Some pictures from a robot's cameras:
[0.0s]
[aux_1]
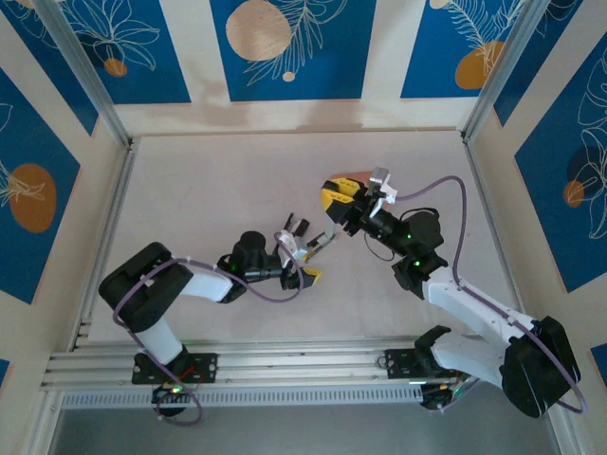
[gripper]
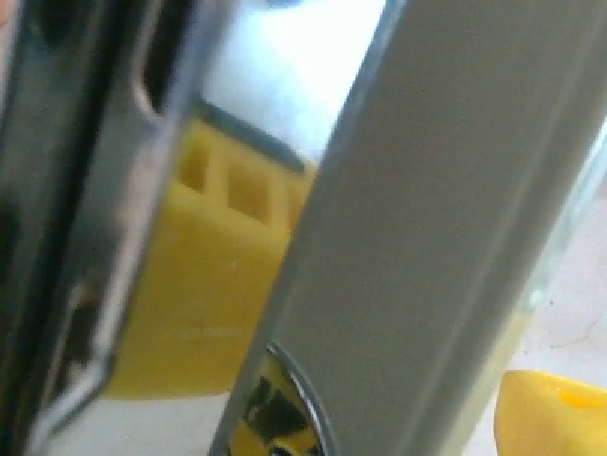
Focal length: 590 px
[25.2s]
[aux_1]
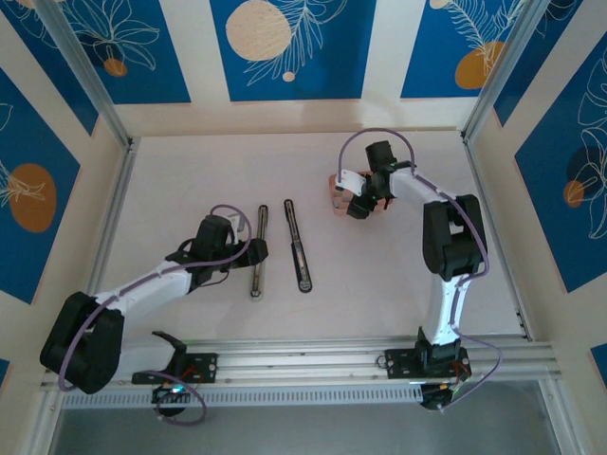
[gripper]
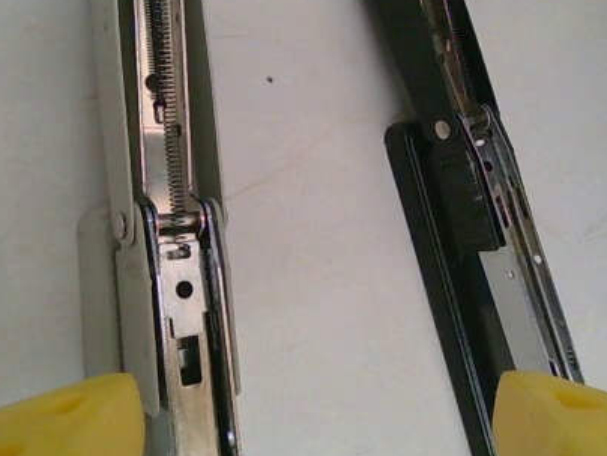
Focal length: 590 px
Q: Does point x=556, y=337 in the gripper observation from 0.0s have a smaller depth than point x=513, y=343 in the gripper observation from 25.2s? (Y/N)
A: N
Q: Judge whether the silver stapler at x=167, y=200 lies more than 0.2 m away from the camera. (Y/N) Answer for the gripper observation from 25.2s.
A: N
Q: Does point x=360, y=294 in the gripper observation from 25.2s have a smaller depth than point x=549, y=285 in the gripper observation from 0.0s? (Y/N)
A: Y
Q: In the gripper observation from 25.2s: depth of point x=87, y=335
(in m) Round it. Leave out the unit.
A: 0.15
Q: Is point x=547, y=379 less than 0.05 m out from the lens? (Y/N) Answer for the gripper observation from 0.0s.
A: N
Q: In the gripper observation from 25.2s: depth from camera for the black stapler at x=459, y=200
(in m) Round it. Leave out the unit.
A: 0.19
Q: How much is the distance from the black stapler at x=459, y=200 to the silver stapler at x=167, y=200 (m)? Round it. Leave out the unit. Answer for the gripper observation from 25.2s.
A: 0.10
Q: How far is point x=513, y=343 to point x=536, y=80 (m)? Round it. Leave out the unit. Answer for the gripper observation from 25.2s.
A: 0.12
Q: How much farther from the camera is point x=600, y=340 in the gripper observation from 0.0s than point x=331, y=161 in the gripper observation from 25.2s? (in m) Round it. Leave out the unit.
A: 0.04
